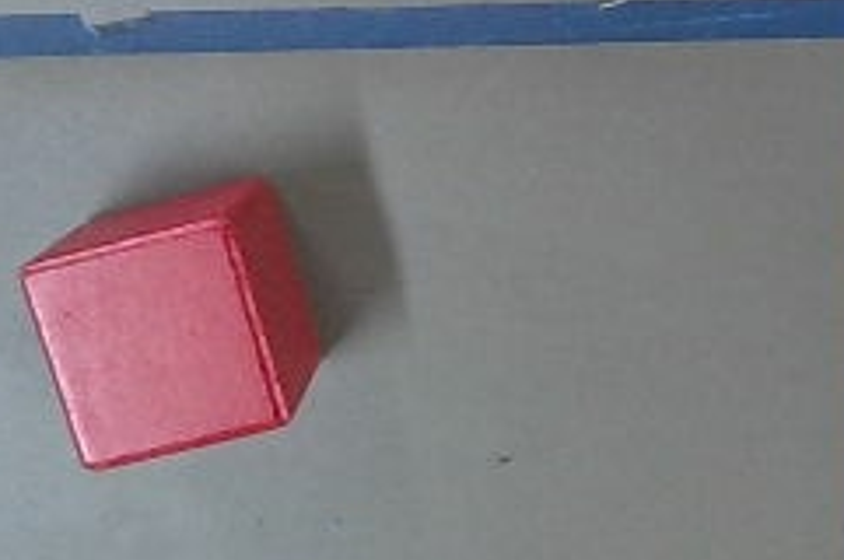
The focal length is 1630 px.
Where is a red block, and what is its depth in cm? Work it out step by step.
Position in the image: (166, 306)
Edges: (49, 359), (303, 291)
Size in the image = sqrt((303 - 49)^2 + (359 - 291)^2) = 263 px
Actual size: about 6.1 cm
Distance = focal length * actual size / size in the image = 1630 * 6.1 / 263 = 37.8 cm
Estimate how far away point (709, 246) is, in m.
0.400
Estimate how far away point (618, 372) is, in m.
0.408
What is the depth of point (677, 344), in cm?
40.6
